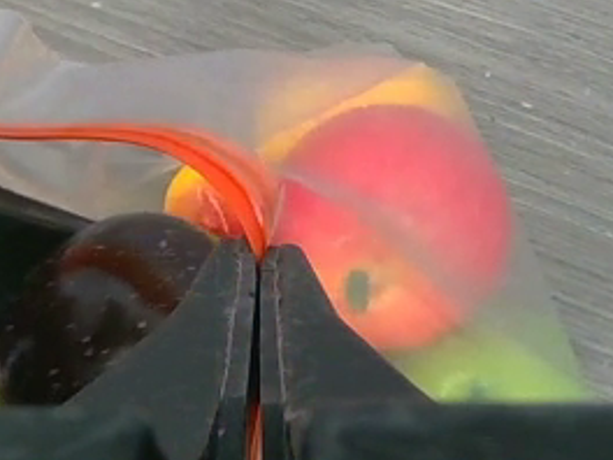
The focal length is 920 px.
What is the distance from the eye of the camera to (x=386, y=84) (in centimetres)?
39.3

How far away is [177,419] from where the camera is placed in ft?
0.258

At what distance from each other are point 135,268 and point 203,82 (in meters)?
0.244

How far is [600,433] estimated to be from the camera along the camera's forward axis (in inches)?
1.40

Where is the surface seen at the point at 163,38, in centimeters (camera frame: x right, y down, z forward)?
(-6.7, -8.9, 41.7)

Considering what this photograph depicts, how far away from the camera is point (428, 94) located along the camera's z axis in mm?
393

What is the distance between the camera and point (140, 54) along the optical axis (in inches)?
16.39

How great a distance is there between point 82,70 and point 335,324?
1.086ft

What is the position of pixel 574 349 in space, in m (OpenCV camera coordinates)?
(0.108, 0.048, 0.378)

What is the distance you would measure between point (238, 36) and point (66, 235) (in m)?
0.239

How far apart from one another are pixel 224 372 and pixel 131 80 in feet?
1.094

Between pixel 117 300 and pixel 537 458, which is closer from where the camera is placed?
pixel 537 458

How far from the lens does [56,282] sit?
175 millimetres

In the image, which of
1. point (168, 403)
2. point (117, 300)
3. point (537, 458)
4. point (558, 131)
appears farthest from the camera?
point (558, 131)

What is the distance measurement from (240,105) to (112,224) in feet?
0.710

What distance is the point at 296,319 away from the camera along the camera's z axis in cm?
10.7

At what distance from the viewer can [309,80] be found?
400mm

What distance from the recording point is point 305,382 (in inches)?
3.50

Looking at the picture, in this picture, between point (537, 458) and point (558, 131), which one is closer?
point (537, 458)

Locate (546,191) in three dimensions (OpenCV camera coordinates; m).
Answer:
(0.101, -0.017, 0.389)

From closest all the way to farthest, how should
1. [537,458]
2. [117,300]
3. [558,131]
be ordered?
[537,458], [117,300], [558,131]

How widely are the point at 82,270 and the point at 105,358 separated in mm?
21
